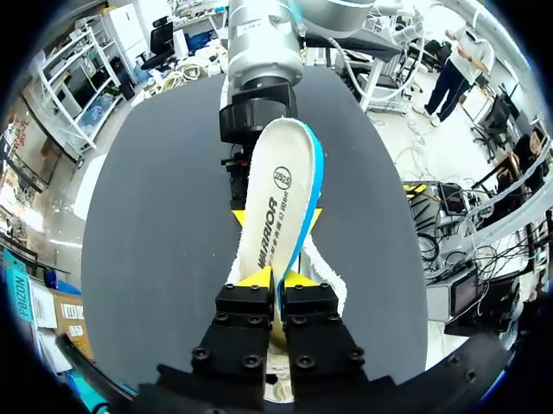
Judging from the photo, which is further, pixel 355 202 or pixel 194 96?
pixel 194 96

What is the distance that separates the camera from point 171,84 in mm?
796

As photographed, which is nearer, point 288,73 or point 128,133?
point 288,73

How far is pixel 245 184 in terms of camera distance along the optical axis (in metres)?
0.23

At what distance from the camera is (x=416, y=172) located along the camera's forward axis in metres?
1.18

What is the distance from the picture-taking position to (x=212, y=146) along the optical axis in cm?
30.6

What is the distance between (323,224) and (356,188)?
8.1 cm

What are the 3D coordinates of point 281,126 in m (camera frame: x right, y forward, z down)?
(0.002, 0.095, -0.043)

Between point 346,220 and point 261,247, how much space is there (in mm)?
165

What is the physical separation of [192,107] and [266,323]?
18.12 inches

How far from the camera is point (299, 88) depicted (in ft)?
1.22

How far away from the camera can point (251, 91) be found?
0.562ft

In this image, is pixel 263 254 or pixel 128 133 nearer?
pixel 263 254

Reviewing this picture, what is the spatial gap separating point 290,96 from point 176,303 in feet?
0.99

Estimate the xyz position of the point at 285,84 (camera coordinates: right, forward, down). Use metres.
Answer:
(0.008, 0.162, -0.124)

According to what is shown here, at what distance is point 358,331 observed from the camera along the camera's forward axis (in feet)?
0.59

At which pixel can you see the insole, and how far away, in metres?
(282,198), 0.100 metres

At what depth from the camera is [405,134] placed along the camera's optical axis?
4.418 feet
